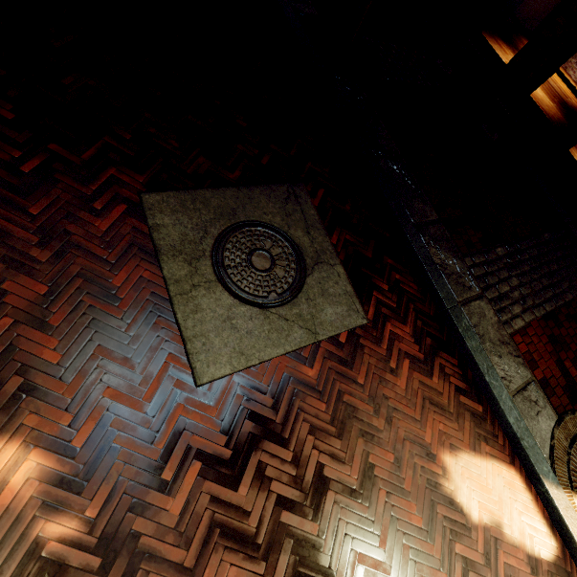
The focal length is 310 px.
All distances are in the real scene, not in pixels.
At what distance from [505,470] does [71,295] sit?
488cm

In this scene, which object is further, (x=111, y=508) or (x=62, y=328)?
(x=62, y=328)

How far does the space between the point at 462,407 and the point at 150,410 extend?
3444 mm

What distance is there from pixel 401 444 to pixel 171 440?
2.26 m

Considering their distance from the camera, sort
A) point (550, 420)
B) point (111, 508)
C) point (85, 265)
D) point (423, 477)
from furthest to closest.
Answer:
point (550, 420) → point (423, 477) → point (85, 265) → point (111, 508)

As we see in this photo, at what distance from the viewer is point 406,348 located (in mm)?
3704

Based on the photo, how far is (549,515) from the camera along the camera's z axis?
3.54 metres

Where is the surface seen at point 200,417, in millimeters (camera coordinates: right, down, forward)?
(-741, 1082, 2558)

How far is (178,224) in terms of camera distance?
317 cm

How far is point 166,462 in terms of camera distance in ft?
7.71

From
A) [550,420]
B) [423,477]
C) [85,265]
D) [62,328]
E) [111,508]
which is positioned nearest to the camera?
[111,508]

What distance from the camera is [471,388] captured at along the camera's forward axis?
12.7 ft

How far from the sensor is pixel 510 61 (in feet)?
22.1

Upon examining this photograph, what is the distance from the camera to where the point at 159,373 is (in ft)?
8.41

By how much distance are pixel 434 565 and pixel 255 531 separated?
5.84 feet

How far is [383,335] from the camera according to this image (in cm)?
365

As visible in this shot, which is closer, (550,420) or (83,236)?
(83,236)

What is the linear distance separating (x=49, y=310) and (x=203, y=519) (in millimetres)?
2031

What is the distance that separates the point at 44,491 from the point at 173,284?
1.74 meters

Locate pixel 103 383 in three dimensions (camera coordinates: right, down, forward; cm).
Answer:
(-146, 75, 239)

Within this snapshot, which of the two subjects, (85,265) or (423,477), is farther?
(423,477)

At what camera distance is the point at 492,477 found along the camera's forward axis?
3464 mm

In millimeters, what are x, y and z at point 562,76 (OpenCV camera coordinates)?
(5443, -4235, 6205)
